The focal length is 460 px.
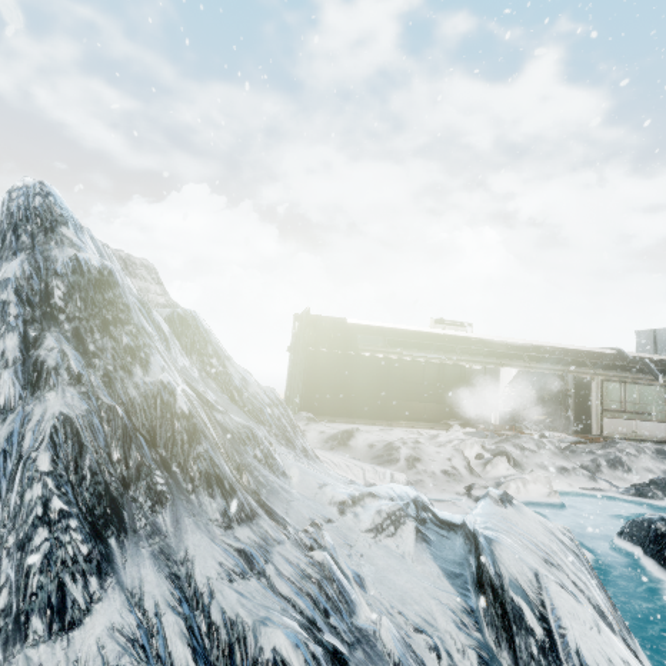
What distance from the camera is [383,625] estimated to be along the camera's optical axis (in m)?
4.47

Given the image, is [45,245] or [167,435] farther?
[45,245]

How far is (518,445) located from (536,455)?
76 centimetres

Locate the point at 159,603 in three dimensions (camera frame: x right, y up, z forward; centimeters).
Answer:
(-133, -208, 382)

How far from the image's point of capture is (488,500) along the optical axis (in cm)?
617

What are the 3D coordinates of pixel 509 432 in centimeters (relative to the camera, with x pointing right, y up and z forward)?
(748, -412, 1936)

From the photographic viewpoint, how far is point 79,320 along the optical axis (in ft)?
18.4

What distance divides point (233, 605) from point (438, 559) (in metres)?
2.84

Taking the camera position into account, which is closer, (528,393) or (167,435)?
(167,435)

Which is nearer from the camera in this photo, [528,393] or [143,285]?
[143,285]

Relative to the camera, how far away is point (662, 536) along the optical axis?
348 inches

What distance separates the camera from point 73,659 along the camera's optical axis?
347 centimetres

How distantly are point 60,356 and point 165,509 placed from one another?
2.07m

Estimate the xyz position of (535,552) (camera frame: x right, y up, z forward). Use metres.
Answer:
(2.38, -2.54, 5.48)

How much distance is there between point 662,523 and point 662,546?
0.57 m

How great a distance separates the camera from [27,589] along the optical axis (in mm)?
3718

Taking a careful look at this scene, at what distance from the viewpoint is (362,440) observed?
592 inches

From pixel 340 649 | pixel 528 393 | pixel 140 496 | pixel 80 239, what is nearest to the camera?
pixel 340 649

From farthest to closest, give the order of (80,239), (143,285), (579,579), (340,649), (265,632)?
(143,285) > (80,239) > (579,579) > (340,649) > (265,632)

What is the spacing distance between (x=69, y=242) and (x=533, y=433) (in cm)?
1963

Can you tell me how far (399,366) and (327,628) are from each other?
16352 mm

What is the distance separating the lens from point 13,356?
5.15m

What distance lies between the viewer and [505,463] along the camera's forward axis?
1459 centimetres
